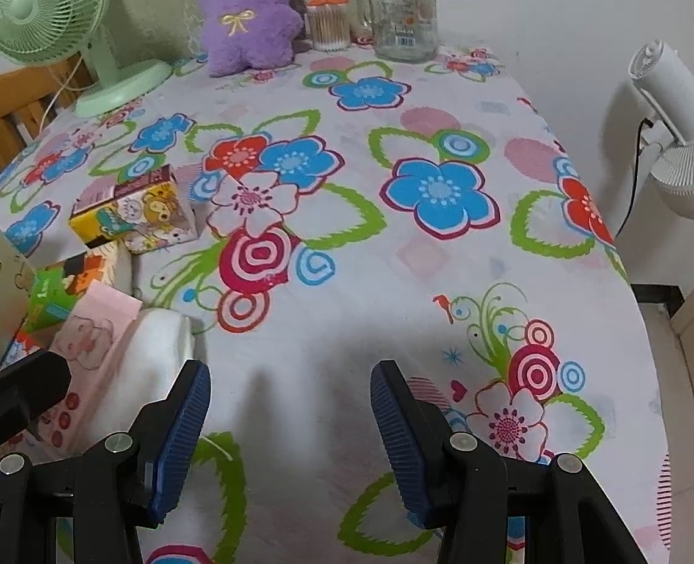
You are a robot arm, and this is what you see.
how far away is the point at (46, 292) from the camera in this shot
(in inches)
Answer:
approx. 7.0 inches
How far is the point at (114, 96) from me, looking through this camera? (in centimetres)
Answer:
approx. 41.8 centimetres
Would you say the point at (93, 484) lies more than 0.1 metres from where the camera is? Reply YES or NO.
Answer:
NO
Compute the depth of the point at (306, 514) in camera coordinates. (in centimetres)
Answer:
approx. 13.1 centimetres
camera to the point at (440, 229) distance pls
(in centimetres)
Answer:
approx. 22.4 centimetres
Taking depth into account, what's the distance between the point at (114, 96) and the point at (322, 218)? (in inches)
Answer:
approx. 16.9 inches
